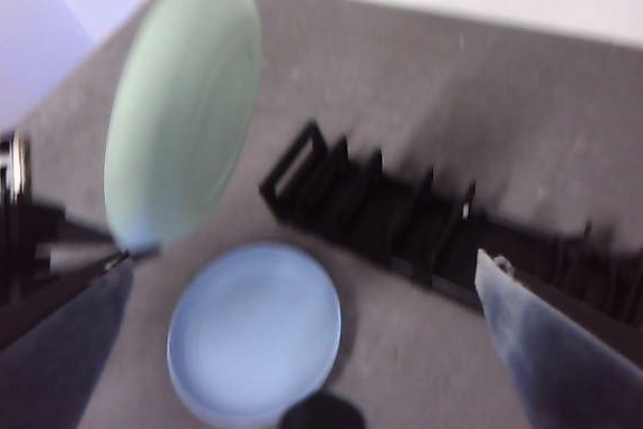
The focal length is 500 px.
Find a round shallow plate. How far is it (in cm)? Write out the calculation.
Pixel: (256, 325)
Edge pixels: (178, 393), (328, 277)
Apparent size = sqrt((328 - 178)^2 + (393 - 277)^2) = 190 px
True size: about 20.3 cm
Distance = focal length * true size / apparent size = 500 * 20.3 / 190 = 53.4 cm
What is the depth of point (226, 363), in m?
0.568
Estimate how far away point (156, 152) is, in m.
0.312
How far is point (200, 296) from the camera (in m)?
0.607
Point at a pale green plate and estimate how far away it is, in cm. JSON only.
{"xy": [186, 92], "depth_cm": 32.1}
